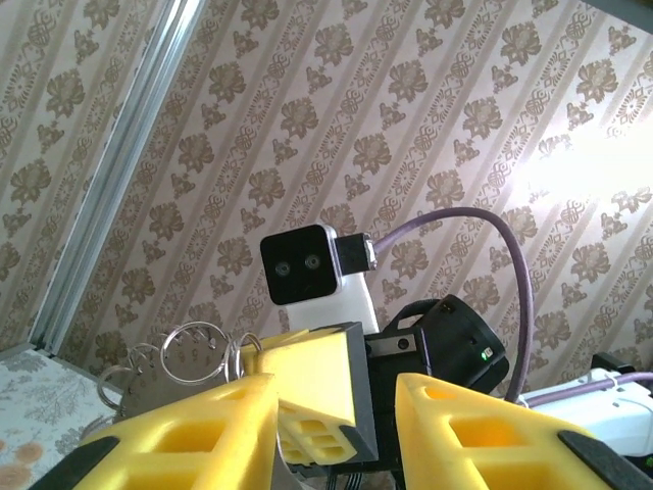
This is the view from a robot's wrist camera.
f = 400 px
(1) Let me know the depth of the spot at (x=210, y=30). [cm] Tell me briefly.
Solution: Estimated at 68.6 cm.
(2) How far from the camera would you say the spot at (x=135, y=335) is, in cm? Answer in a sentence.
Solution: The depth is 75.0 cm.
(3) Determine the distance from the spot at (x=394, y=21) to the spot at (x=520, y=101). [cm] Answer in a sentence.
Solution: It's about 25.2 cm.
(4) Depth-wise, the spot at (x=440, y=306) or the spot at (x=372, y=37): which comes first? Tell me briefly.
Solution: The spot at (x=440, y=306), by the look of it.
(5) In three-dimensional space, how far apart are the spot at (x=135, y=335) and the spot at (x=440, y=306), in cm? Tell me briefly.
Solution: About 66.1 cm apart.
